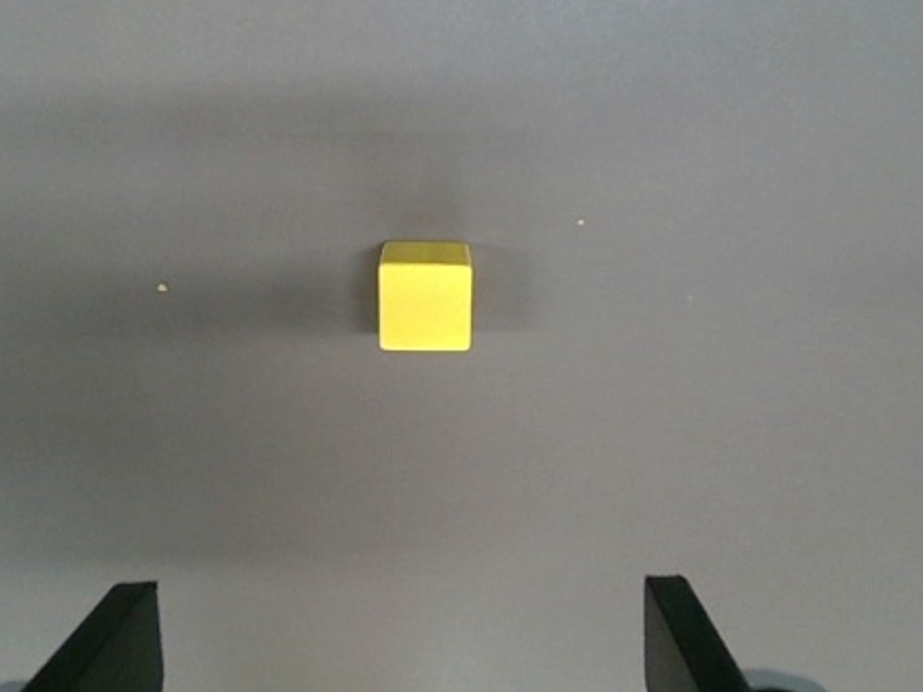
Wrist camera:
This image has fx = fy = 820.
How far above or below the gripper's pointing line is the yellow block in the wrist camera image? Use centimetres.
3.8 centimetres up
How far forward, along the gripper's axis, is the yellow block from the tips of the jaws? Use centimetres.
27.8 centimetres
